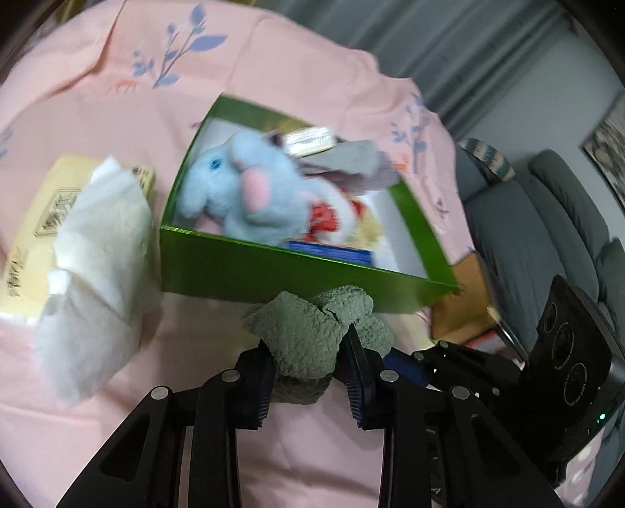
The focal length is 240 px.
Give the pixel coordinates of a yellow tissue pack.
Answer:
[46,203]

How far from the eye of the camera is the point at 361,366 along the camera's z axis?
82 mm

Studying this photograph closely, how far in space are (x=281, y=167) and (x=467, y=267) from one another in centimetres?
27.6

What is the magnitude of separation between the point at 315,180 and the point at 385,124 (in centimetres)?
44.7

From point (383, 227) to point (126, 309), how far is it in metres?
0.326

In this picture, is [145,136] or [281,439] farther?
[145,136]

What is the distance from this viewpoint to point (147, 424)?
1.85 inches

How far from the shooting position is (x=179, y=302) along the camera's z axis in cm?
14.7

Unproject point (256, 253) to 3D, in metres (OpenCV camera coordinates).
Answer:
(-0.029, 0.000, 0.123)

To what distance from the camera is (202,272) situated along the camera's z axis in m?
0.132

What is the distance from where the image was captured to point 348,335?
10.3cm

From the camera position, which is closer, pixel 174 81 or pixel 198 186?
pixel 198 186

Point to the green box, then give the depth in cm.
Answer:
(274, 270), 14.1 cm

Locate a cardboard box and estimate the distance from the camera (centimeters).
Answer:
(462,306), 24.8 centimeters

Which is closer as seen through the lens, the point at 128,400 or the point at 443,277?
the point at 128,400

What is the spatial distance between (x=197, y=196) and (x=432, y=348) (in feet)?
0.604

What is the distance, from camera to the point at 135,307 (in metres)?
0.106

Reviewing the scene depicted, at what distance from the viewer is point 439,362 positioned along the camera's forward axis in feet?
0.408

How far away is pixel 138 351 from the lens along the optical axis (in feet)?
0.370

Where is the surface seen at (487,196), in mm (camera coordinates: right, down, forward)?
(701, -241, 765)
